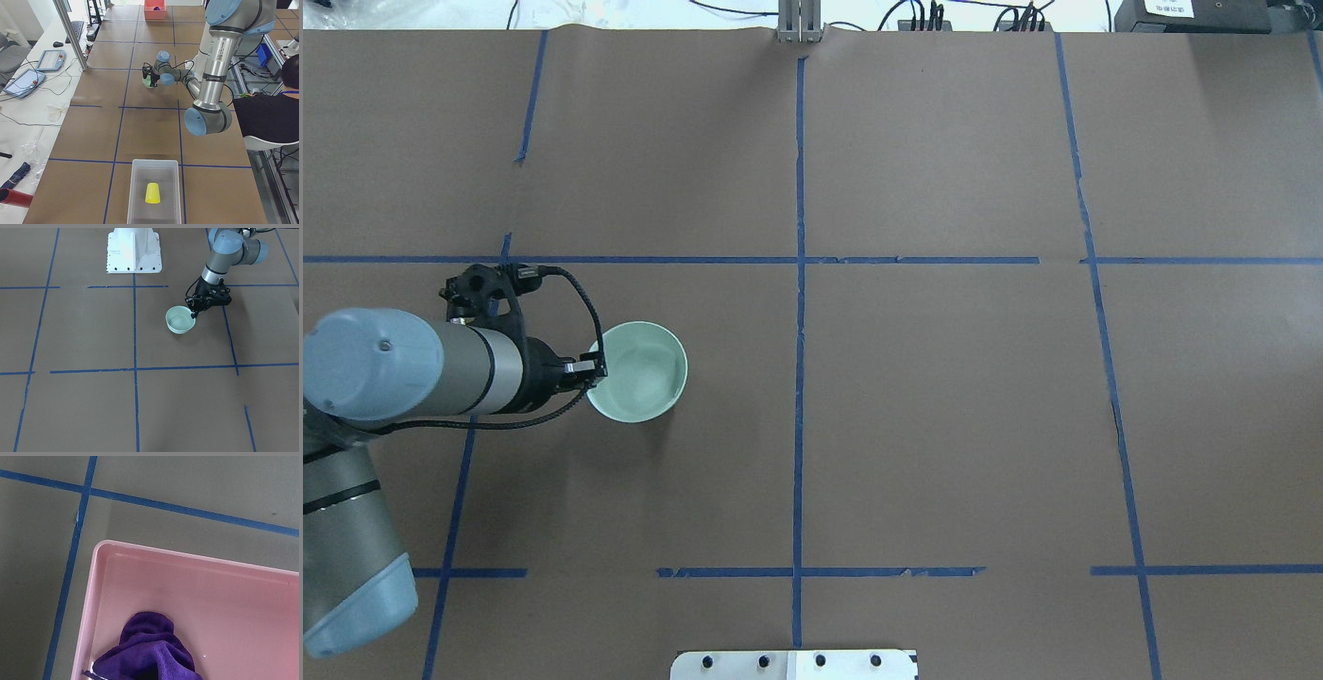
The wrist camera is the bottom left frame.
Q1. Which object, the surface at (15, 671) or the purple rag at pixel (158, 676), has more distance to the camera?
A1. The surface at (15, 671).

Q2. What's the camera's distance to the surface at (44, 478) (cm)? No need to be exact.
A2. Approximately 44 cm.

Q3. please estimate depth for the surface at (92, 529)
Use cm. No need to be exact.
A3. Approximately 44 cm.

Q4. Checking: how far is the surface at (191, 524) from my camera right now (cm)? No need to be exact.
A4. Approximately 45 cm.

